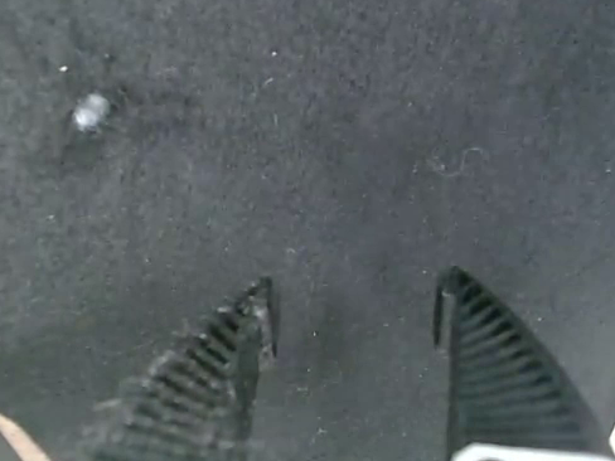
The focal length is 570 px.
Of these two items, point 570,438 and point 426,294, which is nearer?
point 570,438

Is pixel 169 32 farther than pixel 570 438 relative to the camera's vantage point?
Yes

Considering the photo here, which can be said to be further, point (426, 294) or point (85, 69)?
point (426, 294)

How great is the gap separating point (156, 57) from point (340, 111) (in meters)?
0.048

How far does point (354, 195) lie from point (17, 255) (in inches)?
3.54

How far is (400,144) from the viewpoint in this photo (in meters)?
0.157

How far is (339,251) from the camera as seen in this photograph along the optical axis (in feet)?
0.543

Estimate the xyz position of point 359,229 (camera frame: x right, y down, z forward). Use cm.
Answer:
(1.5, 0.0, 16.4)

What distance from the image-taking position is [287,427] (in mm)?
184

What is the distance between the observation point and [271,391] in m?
0.178

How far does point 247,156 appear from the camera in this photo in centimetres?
15.2

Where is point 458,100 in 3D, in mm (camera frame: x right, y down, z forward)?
(42, -36, 155)

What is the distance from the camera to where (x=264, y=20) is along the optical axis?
14.0cm

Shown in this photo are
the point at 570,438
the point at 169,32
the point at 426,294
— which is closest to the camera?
the point at 570,438

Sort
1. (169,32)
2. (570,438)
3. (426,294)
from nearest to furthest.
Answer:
(570,438)
(169,32)
(426,294)

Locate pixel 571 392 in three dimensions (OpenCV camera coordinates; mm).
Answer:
(42, 26, 91)

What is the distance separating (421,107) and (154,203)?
0.250ft

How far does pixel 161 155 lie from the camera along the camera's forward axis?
148mm

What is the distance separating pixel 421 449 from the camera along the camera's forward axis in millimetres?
196

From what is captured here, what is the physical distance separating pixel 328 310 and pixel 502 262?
5.6 centimetres

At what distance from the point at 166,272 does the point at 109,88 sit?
0.050 meters

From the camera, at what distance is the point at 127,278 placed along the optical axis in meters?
0.158
